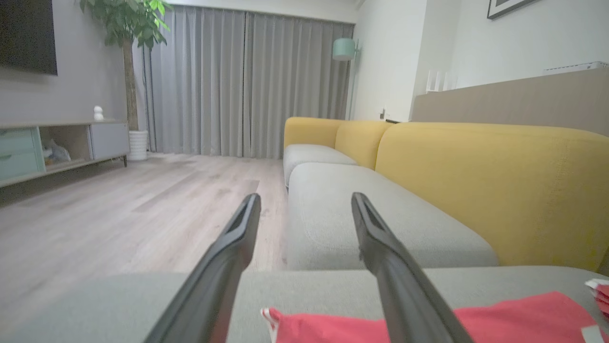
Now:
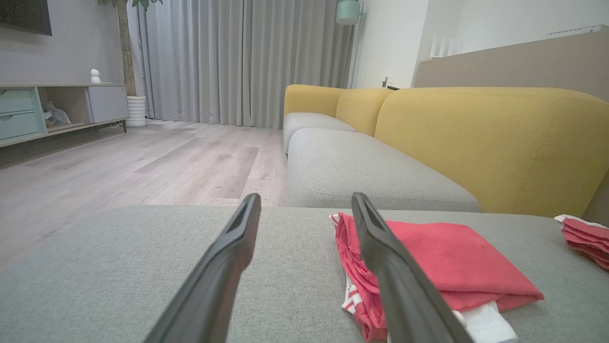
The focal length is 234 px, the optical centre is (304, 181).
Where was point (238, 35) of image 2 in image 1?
[239, 72]
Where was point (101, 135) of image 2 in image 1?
[101, 170]
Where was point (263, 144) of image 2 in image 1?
[264, 176]
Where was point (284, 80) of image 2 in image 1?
[284, 112]
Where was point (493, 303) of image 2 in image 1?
out of view
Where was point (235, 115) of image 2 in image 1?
[235, 146]
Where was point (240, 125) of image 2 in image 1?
[241, 156]
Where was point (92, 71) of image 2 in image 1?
[95, 108]
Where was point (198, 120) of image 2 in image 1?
[199, 152]
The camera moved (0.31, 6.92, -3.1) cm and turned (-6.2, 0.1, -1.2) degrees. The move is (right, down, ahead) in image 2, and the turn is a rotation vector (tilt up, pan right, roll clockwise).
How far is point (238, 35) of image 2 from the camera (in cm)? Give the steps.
In image 1: (239, 72)
Lens distortion: small
Corrected for the turn = (239, 72) rotated by (6.2, -0.1, 1.2) degrees = (237, 38)
Disparity in y = 38 - 35 = 3 px, too small to triangulate
Depth: about 315.3 cm
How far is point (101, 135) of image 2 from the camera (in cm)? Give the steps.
In image 1: (101, 170)
Lens distortion: too large to triangulate
Depth: about 222.0 cm
